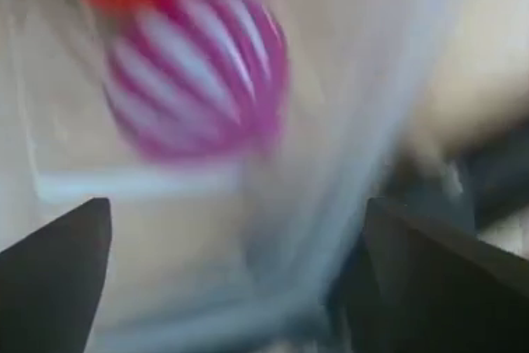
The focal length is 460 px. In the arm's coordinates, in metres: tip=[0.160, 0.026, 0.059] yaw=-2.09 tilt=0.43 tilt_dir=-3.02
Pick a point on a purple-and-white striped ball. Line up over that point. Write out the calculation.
Purple-and-white striped ball: pixel (195, 74)
Spot straight below the gripper: (211, 134)
Error right in the image: about -0.004 m
Error up in the image: about 0.017 m
Image right, in the arm's axes = (cos(yaw), sin(yaw)) = (cos(-2.09), sin(-2.09)) = (-0.496, -0.868)
Image up, in the arm's axes = (-sin(yaw), cos(yaw)) = (0.868, -0.496)
Move = error right * image right + error up * image up = -0.004 * (-0.496, -0.868) + 0.017 * (0.868, -0.496) = (0.017, -0.005) m
New position = tip + move = (0.160, 0.026) + (0.017, -0.005) = (0.177, 0.021) m
Length of the move = sqrt(0.017^2 + (-0.005)^2) = 0.018 m
Lined up already (within 0.02 m)? 0.018 < 0.02, so yes
